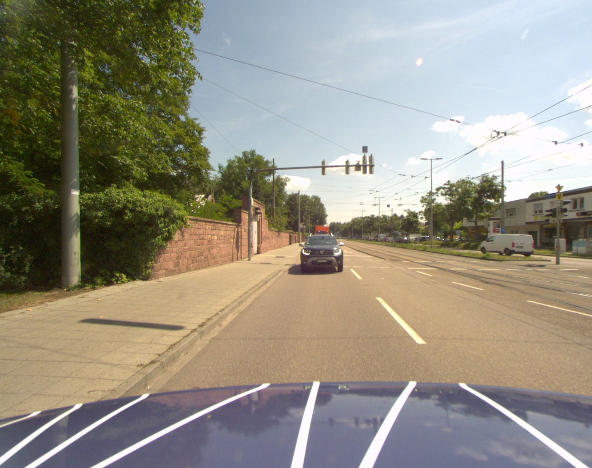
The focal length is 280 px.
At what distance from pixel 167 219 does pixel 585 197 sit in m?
40.7

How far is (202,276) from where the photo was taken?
10.5 metres

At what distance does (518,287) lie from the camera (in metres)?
8.99

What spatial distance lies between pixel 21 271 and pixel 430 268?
15.7 m

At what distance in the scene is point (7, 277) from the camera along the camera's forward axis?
286 inches

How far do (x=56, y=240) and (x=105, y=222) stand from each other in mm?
1043

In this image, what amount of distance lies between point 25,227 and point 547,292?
15.0m

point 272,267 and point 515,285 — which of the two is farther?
point 272,267

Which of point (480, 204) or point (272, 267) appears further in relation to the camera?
point (480, 204)

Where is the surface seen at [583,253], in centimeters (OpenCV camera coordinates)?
(2489, 169, 2268)

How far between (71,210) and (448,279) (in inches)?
471

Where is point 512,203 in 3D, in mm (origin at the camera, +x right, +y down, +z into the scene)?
(32746, -4683, 40633)

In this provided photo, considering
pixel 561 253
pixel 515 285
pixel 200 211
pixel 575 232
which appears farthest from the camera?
pixel 575 232

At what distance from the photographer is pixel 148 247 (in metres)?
8.01

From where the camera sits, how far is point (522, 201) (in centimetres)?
3833

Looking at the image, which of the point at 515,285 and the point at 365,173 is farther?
the point at 365,173

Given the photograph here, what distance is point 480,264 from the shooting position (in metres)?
16.4

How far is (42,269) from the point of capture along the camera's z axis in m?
7.99

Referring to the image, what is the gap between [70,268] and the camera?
7.02 m

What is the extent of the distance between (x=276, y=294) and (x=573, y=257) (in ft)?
94.0

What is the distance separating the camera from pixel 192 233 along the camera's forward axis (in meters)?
10.9

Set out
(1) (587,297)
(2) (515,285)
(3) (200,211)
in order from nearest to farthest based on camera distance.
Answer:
(1) (587,297), (2) (515,285), (3) (200,211)

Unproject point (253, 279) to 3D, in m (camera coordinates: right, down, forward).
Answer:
(-1.46, 1.62, 10.15)
